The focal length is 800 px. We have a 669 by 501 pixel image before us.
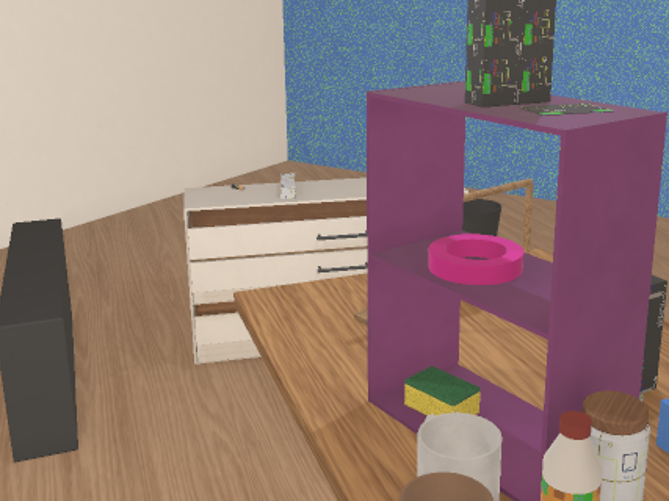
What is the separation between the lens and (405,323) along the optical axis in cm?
109.9

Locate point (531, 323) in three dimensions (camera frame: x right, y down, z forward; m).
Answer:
(0.206, 0.076, 0.820)

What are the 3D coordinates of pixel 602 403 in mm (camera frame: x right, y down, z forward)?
(273, 156, 803)

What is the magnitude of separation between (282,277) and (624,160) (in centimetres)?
163.3

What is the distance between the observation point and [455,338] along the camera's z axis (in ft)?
3.826

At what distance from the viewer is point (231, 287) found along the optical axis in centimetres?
232.8

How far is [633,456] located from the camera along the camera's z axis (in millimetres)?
778

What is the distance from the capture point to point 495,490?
85.9 centimetres

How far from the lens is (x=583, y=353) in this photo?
82.8 centimetres

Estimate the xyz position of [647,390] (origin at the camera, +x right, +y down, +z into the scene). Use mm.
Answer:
(441, 197, 1101)

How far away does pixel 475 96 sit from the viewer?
853mm

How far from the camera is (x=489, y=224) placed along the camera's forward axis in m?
1.323

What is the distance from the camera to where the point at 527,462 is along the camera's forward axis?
0.949 meters
